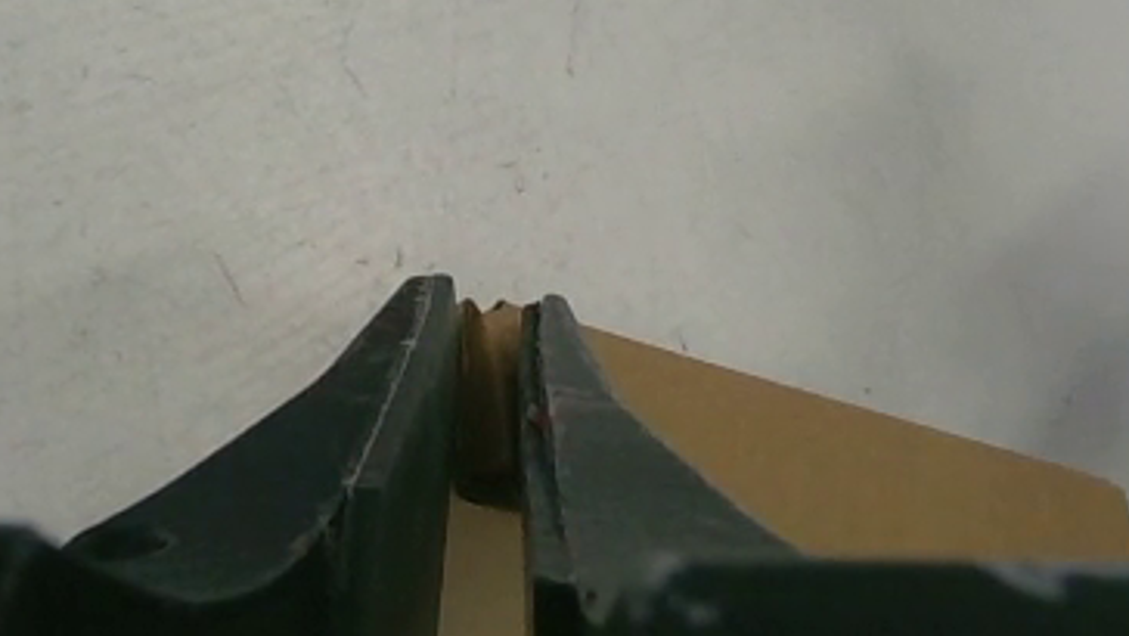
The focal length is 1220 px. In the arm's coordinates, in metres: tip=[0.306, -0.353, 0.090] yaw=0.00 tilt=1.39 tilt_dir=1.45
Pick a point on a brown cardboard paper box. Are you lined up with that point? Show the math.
Brown cardboard paper box: pixel (851, 482)
Where the gripper would land if lowered straight down: (243, 455)
Gap right in the image ≈ 0.063 m
Gap up in the image ≈ -0.011 m
Image right, in the arm's axes = (cos(yaw), sin(yaw)) = (cos(0.00), sin(0.00)) = (1.000, 0.000)
Image up, in the arm's axes = (-sin(yaw), cos(yaw)) = (0.000, 1.000)
Move = gap right × image right + gap up × image up = 0.063 × (1.000, 0.000) + (-0.011) × (0.000, 1.000) = (0.063, -0.011) m
Target = tip + move = (0.306, -0.353) + (0.063, -0.011) = (0.369, -0.364) m
Length of the move = √(0.063² + (-0.011)²) = 0.064 m
Lined up (within 0.02 m)? 0.064 ≥ 0.02, so no
